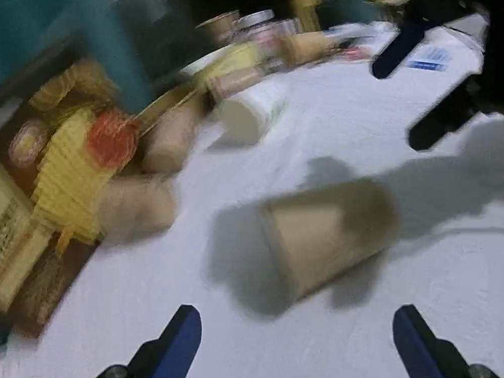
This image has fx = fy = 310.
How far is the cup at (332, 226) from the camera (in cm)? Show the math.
True span ≈ 6.1 cm
Opposite edges: (318, 187), (349, 270)
Span in the image = √((349 - 318)² + (270 - 187)²) = 89 px
Distance from the camera = focal length · true span / span in the image = 310 · 6.1 / 89 = 21.2 cm
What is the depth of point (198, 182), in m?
0.379
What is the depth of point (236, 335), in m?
0.219
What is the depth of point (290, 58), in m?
0.548
